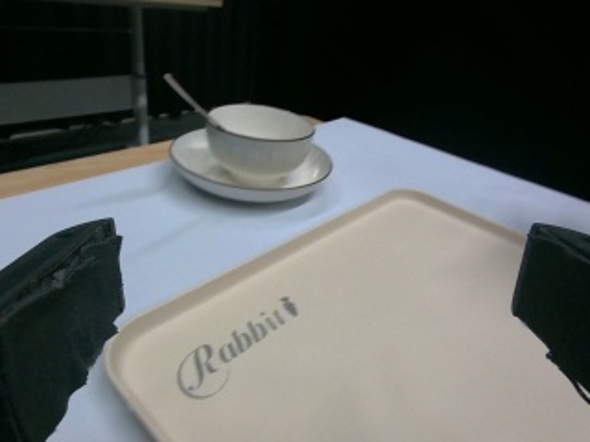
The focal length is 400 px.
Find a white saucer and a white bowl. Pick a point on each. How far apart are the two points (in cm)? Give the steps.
White saucer: pixel (255, 190), depth ≈ 37.7 cm
White bowl: pixel (259, 142), depth ≈ 37.5 cm
Offset across the image ≈ 4.5 cm
Depth offset = 37.7 - 37.5 = 0.2 cm
Total distance = √(offset across the image² + depth offset²) = √(4.5² + 0.2²) = 4.5 cm
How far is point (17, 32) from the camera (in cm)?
161.0
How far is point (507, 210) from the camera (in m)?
0.474
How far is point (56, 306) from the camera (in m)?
0.067
